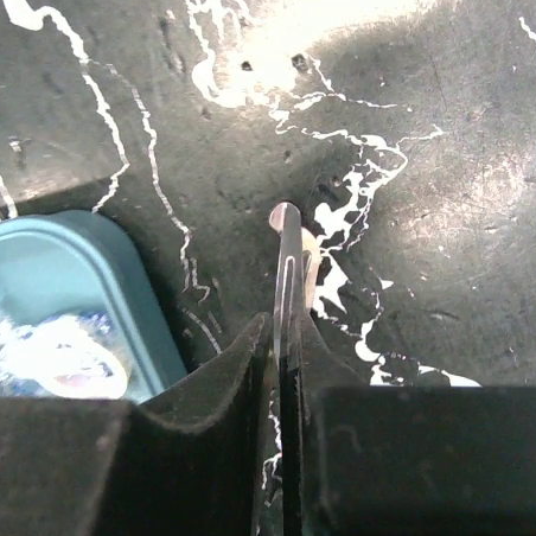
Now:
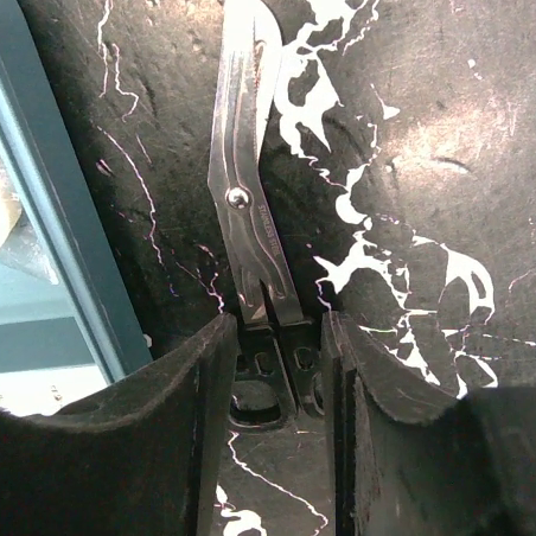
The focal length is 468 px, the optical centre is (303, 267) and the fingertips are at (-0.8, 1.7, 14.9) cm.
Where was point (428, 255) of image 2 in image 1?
[432, 379]
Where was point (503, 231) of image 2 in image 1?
[490, 358]
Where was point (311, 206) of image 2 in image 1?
[337, 351]
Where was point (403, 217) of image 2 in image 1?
[408, 354]
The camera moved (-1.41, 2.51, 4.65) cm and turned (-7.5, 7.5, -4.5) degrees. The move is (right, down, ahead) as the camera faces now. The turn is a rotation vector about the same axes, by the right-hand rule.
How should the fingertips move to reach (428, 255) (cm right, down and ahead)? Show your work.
Same point in image 1: (432, 379)
Lens distortion: small
Corrected for the turn = (432, 379) rotated by (7.5, -7.5, 4.5) degrees = (360, 321)
Disparity in x = 360 − 428 = -68 px
Pixels from centre = 360 − 303 = 57 px
Depth = (focal length × move right − pixels from centre × move ahead) ÷ disparity = (468 × (-1.41) − 57 × 4.65) ÷ (-68) = (-659.88 − 265.05) ÷ (-68) = -924.93 ÷ (-68) = 13.6 cm
Right of the camera = (x − centre x) × depth ÷ focal length = (428 − 303) × 13.6 ÷ 468 = 3.6 cm
Down from the camera = (y − centre y) × depth ÷ focal length = (255 − 267) × 13.6 ÷ 468 = -0.3 cm
From the fingertips = (right, down, depth) − fingertips = (3.6, -0.3, 13.6) − (-0.8, 1.7, 14.9) = (4.4, -2.0, -1.3) cm
Between the fingers? no
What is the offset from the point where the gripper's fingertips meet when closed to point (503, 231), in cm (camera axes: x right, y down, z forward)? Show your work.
Same point in image 1: (490, 358)
Lens distortion: small
Corrected for the turn = (490, 358) rotated by (7.5, -7.5, 4.5) degrees = (415, 304)
Disparity in x = 415 − 503 = -88 px
Pixels from centre = 415 − 303 = 112 px
Depth = (focal length × move right − pixels from centre × move ahead) ÷ disparity = (468 × (-1.41) − 112 × 4.65) ÷ (-88) = (-659.88 − 520.8) ÷ (-88) = -1180.68 ÷ (-88) = 13.4 cm
Right of the camera = (x − centre x) × depth ÷ focal length = (503 − 303) × 13.4 ÷ 468 = 5.7 cm
Down from the camera = (y − centre y) × depth ÷ focal length = (231 − 267) × 13.4 ÷ 468 = -1.0 cm
From the fingertips = (right, down, depth) − fingertips = (5.7, -1.0, 13.4) − (-0.8, 1.7, 14.9) = (6.5, -2.7, -1.5) cm
Between the fingers? no
